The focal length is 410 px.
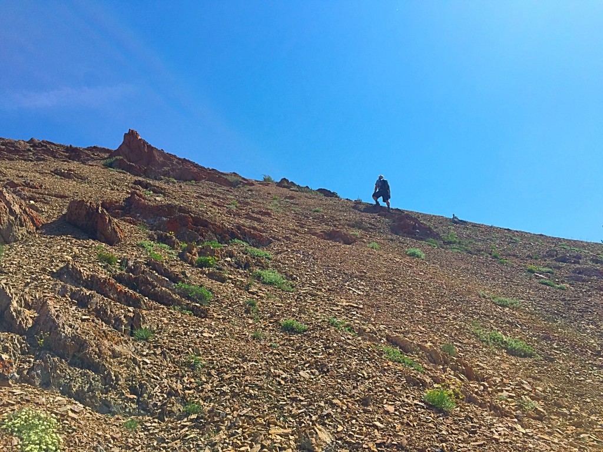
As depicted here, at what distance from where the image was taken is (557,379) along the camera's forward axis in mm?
8820

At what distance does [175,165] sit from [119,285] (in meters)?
18.8

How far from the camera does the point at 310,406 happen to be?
6.45 m

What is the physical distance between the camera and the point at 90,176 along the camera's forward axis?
57.6 feet

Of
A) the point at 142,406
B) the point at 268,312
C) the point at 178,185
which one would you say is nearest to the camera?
the point at 142,406

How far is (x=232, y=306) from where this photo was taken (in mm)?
9289

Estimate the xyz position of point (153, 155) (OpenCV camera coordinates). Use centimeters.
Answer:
(-906, -430, 2517)

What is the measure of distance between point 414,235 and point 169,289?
564 inches

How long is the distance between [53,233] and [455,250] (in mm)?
15985

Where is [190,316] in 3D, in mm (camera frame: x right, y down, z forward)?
(-2250, 1832, 8344)

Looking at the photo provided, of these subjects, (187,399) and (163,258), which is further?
(163,258)

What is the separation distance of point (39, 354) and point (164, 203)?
31.0 feet

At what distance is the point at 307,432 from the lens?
583 cm

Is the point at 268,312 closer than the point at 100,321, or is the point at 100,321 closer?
the point at 100,321

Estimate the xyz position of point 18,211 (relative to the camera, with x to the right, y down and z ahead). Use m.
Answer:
(-6.58, -0.34, 9.57)

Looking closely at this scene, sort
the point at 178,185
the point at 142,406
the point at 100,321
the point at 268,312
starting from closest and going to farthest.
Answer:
1. the point at 142,406
2. the point at 100,321
3. the point at 268,312
4. the point at 178,185

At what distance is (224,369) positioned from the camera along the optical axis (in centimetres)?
698

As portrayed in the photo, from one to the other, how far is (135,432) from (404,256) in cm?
1309

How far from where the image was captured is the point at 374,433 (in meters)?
6.04

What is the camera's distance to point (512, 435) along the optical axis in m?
6.54

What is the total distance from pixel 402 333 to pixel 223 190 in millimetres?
16003

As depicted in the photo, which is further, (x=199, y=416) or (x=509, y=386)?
(x=509, y=386)

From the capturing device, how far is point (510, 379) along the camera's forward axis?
8.54m
